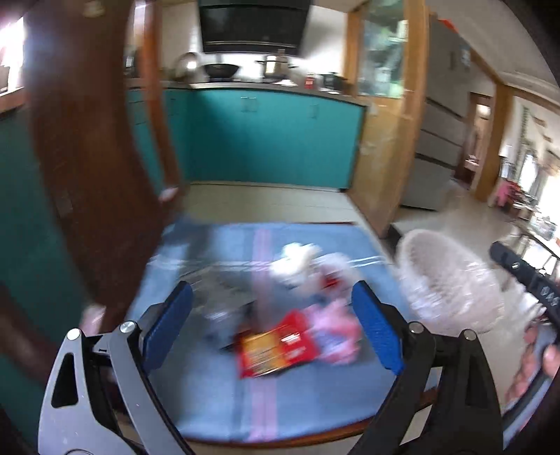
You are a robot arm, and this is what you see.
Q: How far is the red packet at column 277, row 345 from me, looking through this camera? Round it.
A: I'd estimate 21 cm.
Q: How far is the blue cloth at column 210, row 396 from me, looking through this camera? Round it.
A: I'd estimate 17 cm.
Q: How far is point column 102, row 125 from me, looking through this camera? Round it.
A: I'd estimate 16 cm.
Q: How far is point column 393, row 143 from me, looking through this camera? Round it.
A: I'd estimate 105 cm.
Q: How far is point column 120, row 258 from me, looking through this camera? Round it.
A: I'd estimate 19 cm.
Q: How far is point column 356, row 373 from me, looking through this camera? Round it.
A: I'd estimate 20 cm.
